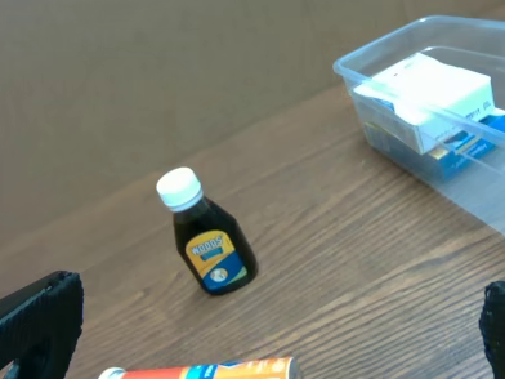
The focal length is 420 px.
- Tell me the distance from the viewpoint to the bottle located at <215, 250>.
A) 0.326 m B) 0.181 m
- A
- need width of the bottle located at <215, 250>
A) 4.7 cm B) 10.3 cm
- A
